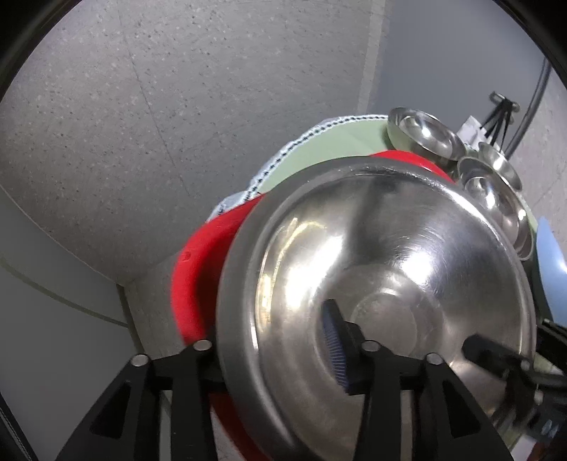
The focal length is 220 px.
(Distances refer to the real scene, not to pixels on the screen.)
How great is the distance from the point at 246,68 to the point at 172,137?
0.399m

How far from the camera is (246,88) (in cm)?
73.7

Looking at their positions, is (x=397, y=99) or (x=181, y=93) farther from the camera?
(x=397, y=99)

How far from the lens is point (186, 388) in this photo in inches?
2.11

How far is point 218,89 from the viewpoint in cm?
65.9

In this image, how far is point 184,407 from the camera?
0.045 meters

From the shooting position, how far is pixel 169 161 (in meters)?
0.766

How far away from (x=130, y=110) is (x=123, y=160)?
19.5 centimetres

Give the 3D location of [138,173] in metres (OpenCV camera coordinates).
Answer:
(-0.578, -0.269, 0.691)

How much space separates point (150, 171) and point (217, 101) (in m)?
0.384

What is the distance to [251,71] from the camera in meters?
0.680

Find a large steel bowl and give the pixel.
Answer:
(383, 291)

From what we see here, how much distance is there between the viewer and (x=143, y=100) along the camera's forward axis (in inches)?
19.26

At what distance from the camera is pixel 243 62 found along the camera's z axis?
0.625m

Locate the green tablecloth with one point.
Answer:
(337,145)

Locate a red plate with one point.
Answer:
(195,273)

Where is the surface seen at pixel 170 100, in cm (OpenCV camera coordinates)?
(-39.4, -48.9, 56.4)

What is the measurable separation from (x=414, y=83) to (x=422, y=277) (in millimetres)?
1096

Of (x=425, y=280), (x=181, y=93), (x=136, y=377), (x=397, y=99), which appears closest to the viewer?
(x=136, y=377)

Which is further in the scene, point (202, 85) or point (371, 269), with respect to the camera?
point (202, 85)
